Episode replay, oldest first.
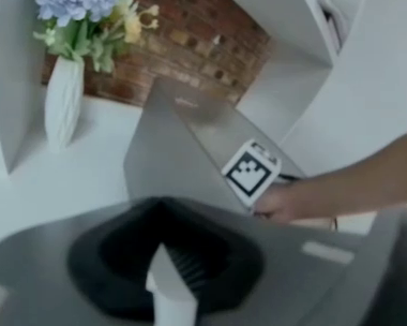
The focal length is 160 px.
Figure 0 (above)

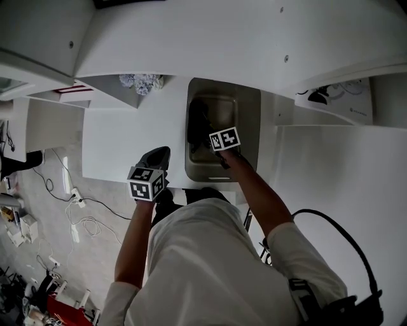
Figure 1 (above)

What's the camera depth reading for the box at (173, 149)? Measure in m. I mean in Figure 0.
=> 0.200 metres
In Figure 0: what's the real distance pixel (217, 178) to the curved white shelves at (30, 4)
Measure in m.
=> 0.336 metres
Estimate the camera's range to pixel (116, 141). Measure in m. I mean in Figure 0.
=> 0.404 metres
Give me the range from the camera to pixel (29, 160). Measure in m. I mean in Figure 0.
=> 0.210 metres
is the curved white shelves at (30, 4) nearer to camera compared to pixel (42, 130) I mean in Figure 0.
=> yes
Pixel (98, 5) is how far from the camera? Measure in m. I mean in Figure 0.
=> 0.087 metres
